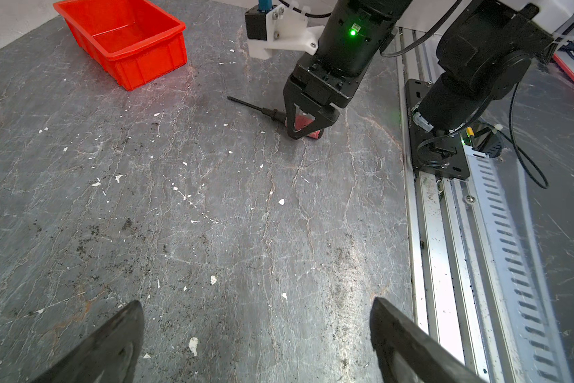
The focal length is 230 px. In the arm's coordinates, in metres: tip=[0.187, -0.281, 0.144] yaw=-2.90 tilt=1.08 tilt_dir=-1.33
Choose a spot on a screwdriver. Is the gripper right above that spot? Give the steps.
Screwdriver: at (274, 114)
Where the gripper would land: (253, 343)
Offset right in the picture ≈ 0.032 m
Offset up in the picture ≈ 0.280 m
Picture right, in the arm's axes = (cos(yaw), sin(yaw)) = (cos(-2.90), sin(-2.90)) = (-0.971, -0.239)
Picture up, in the arm's axes = (-sin(yaw), cos(yaw)) = (0.239, -0.971)
Move = offset right × picture right + offset up × picture up = 0.032 × (-0.971, -0.239) + 0.280 × (0.239, -0.971) = (0.036, -0.280) m
Target = tip + move = (0.187, -0.281) + (0.036, -0.280) = (0.223, -0.561) m
Length of the move = √(0.036² + (-0.280)²) = 0.282 m
Lined up (within 0.02 m)? 0.282 ≥ 0.02, so no
